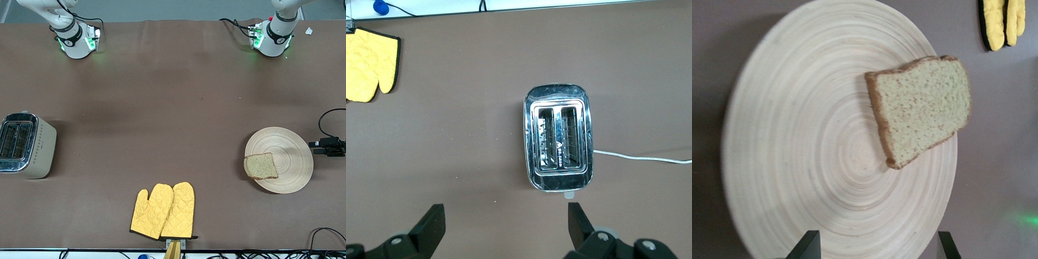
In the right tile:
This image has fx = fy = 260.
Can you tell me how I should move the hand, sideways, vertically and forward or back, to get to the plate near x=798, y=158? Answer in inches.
left 3.0, up 2.0, forward 2.8
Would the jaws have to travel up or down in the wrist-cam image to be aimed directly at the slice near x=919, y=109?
up
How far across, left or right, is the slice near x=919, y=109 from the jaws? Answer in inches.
right 1.6
